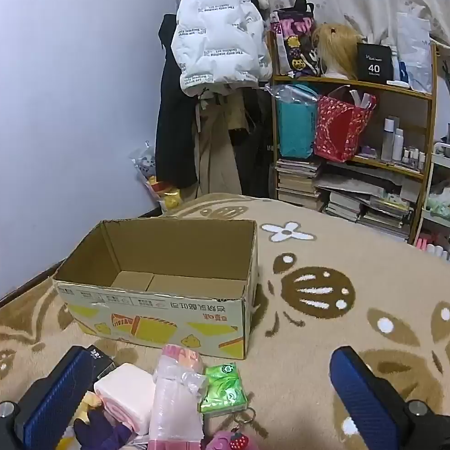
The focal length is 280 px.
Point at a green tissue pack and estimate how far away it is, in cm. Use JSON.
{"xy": [224, 389], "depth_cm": 27.6}
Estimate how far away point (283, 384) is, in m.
0.300
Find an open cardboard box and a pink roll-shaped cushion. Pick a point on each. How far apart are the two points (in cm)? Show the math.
Open cardboard box: pixel (158, 315), depth ≈ 30.6 cm
Pink roll-shaped cushion: pixel (128, 395), depth ≈ 25.4 cm
Difference across the image ≈ 8.0 cm
Depth difference = 30.6 - 25.4 = 5.2 cm
Straight-line distance = √(difference across the image² + depth difference²) = √(8.0² + 5.2²) = 9.5 cm
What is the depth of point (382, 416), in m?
0.062
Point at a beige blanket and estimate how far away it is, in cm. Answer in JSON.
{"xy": [371, 265], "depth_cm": 44.6}
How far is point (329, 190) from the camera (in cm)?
114.3
